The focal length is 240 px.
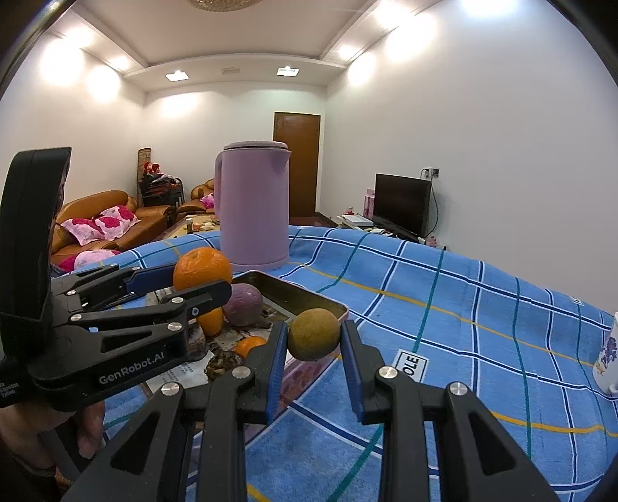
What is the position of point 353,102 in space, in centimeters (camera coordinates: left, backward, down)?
(-59.4, -273.1, -231.0)

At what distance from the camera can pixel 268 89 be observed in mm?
3492

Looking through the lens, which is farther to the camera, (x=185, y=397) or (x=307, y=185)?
(x=307, y=185)

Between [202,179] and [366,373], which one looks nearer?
[366,373]

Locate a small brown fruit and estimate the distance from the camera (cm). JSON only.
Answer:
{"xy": [314, 334], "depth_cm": 11.0}

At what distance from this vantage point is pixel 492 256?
1.164 m

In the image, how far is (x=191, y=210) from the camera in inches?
121.90

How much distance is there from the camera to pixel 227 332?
257 millimetres

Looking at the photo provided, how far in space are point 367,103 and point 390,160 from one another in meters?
1.002

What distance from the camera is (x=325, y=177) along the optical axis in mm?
4107

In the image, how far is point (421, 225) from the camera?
1658 mm

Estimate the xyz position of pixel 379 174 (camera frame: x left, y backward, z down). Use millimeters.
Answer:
(-653, -2124, -886)

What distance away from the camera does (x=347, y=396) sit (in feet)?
0.609

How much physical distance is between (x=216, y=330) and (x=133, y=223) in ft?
9.657

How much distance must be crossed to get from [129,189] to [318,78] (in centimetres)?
394.5

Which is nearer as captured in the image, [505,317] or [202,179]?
[505,317]

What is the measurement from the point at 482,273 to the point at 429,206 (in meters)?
1.610

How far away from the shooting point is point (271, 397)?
0.072 meters
